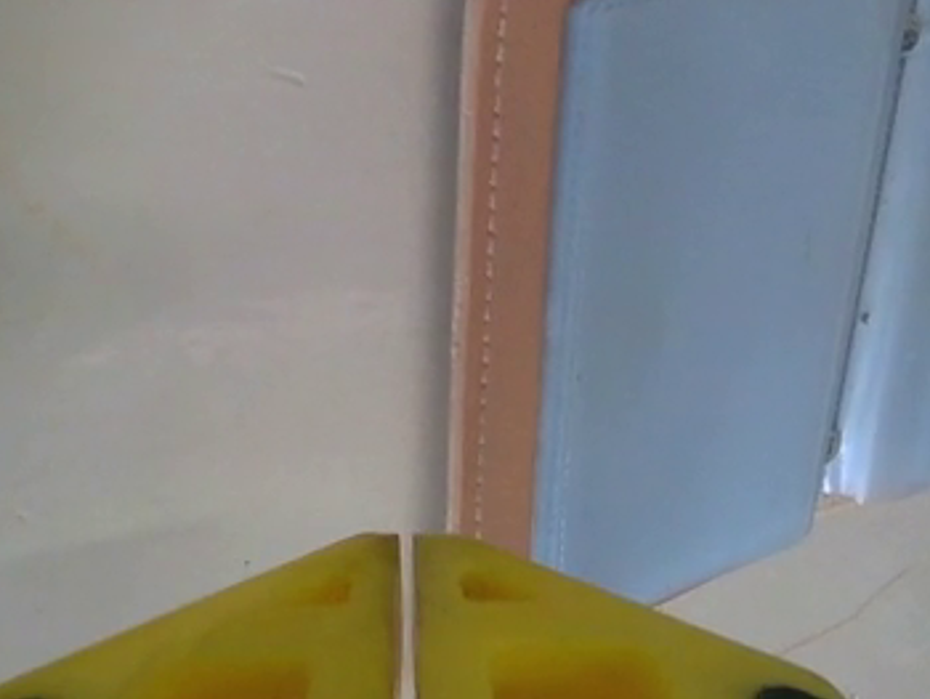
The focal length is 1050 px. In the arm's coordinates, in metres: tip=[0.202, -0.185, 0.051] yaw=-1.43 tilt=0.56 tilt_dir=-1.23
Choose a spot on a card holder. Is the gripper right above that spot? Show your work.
Card holder: pixel (787, 256)
Where the gripper would land: (245, 410)
Error right in the image ≈ 0.080 m
Error up in the image ≈ 0.005 m
Image right, in the arm's axes = (cos(yaw), sin(yaw)) = (cos(-1.43), sin(-1.43)) = (0.140, -0.990)
Image up, in the arm's axes = (-sin(yaw), cos(yaw)) = (0.990, 0.140)
Move = error right × image right + error up × image up = 0.080 × (0.140, -0.990) + 0.005 × (0.990, 0.140) = (0.016, -0.079) m
Goal = tip + move = (0.202, -0.185) + (0.016, -0.079) = (0.218, -0.264) m
Length of the move = √(0.016² + (-0.079)²) = 0.081 m
Lined up (within 0.02 m)? 0.081 ≥ 0.02, so no
